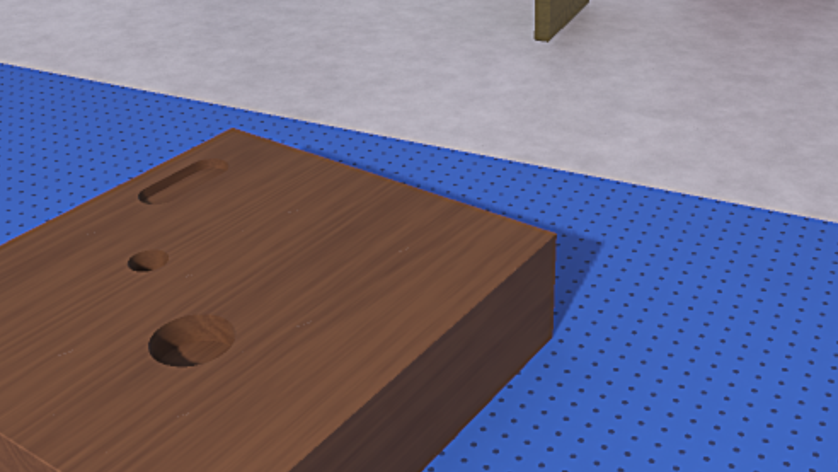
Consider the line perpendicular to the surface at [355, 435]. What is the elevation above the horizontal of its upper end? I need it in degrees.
0

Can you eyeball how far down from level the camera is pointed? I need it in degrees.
32

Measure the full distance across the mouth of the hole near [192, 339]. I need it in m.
0.033

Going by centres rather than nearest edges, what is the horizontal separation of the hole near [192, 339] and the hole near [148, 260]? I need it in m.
0.064

